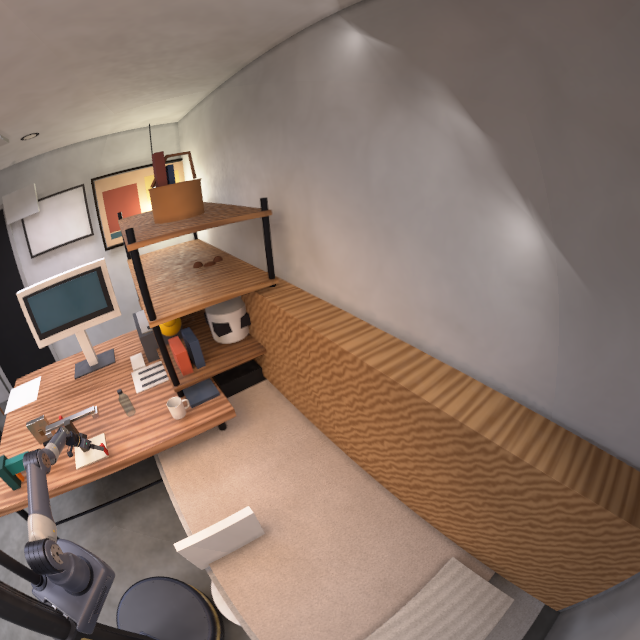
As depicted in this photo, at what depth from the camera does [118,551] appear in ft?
4.307

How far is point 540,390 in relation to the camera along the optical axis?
82.8 centimetres

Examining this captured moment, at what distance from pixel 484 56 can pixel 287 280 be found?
1.644 metres

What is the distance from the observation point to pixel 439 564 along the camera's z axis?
94.2 cm

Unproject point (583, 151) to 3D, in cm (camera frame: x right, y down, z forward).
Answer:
(68.5, -43.8, 49.0)

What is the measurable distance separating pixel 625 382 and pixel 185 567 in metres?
2.334

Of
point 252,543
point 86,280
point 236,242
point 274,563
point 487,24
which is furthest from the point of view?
point 236,242

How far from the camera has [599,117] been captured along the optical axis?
0.408 metres

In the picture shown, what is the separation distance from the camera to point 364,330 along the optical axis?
1.326 m

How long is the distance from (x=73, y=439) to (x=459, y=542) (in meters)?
1.810

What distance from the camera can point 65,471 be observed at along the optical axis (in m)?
1.084

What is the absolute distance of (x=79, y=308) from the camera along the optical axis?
1690 millimetres

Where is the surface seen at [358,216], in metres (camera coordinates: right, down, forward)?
(0.167, -0.449, 1.263)

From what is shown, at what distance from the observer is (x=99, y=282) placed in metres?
1.737

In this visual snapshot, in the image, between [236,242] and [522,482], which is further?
[236,242]

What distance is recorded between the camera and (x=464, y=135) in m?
0.754

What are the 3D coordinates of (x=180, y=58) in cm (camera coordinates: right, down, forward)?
(-77.7, -145.7, 112.2)

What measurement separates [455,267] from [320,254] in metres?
0.780

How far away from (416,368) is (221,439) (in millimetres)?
1221

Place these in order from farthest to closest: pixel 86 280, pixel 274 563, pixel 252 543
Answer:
pixel 86 280 → pixel 252 543 → pixel 274 563

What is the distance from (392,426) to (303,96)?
1.567 meters

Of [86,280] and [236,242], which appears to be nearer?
[86,280]

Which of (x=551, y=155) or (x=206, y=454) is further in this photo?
(x=206, y=454)
